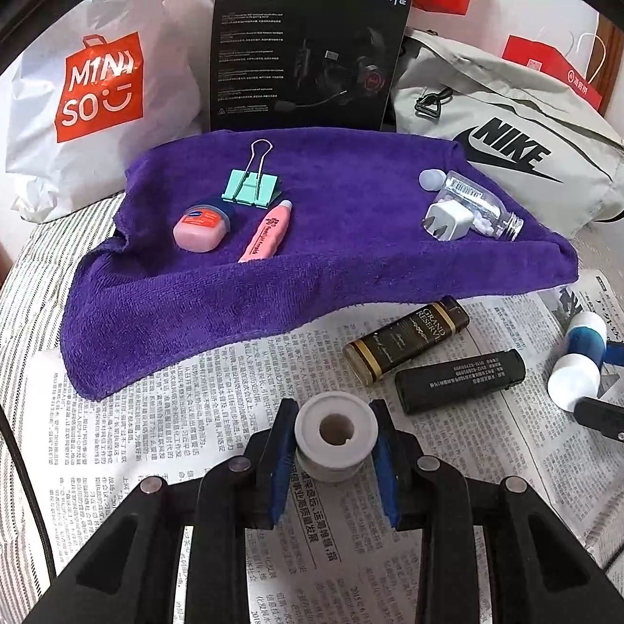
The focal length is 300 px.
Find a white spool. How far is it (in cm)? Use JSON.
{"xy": [335, 427], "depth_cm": 10.5}
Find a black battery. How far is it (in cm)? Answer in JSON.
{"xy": [431, 386], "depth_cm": 13.2}
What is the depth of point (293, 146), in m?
0.251
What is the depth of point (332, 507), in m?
0.105
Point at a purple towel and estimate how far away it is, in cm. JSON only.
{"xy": [149, 304], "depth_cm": 11.1}
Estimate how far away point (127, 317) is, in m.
0.108
